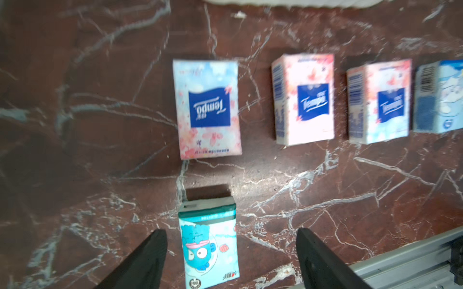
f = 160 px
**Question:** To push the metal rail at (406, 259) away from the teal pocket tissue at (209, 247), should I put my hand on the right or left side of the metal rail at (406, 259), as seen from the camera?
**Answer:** left

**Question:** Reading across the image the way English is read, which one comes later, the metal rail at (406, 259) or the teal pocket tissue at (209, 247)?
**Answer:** the metal rail

